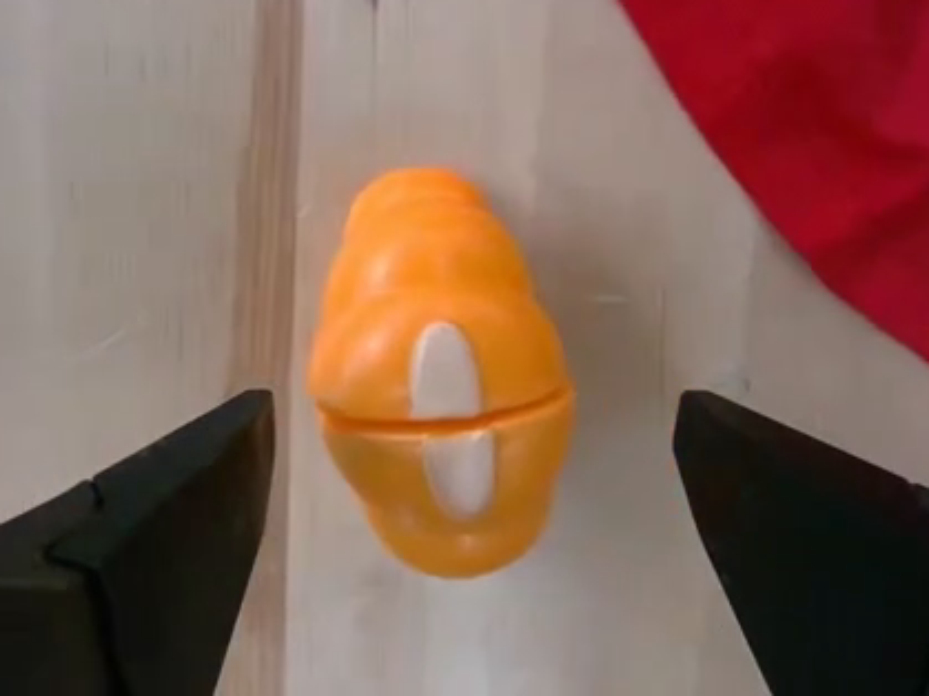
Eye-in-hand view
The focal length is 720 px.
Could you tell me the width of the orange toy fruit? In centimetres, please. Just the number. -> 3.9
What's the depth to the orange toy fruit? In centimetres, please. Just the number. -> 10.3
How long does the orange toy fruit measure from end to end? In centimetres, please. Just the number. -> 6.4
